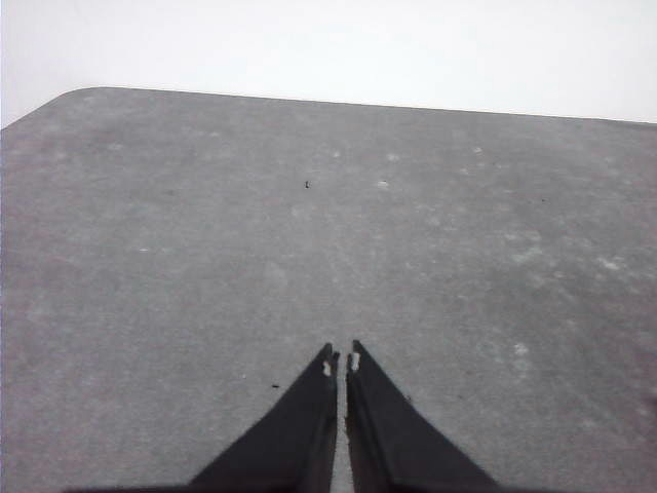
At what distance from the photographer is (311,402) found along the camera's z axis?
92 mm

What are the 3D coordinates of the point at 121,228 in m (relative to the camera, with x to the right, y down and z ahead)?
(-0.175, -0.014, 0.372)

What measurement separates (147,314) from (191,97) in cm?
47.3

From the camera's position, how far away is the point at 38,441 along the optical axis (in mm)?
217

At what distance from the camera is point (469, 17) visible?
2.094ft

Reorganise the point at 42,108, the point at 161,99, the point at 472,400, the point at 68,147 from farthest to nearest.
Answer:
1. the point at 161,99
2. the point at 42,108
3. the point at 68,147
4. the point at 472,400

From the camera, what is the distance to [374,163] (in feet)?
1.709

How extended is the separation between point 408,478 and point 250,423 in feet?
0.594

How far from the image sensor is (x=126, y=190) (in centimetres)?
42.5

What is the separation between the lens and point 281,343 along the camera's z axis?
0.280m

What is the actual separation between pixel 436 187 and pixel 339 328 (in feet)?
0.787

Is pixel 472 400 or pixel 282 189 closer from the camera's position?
pixel 472 400

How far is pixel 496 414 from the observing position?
0.249 meters

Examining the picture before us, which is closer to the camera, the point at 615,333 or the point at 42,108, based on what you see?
the point at 615,333

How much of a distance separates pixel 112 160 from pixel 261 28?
0.297 meters

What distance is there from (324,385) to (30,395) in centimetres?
21.1

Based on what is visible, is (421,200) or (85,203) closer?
(85,203)

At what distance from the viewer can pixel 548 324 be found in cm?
31.4

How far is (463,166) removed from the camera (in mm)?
531

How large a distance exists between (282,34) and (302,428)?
2.150ft

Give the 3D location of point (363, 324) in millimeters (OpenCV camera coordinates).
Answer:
(14, 50, 300)

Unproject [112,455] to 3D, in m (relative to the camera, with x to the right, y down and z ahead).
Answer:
(-0.105, 0.096, 0.214)

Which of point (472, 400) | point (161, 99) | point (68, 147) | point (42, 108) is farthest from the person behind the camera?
point (161, 99)
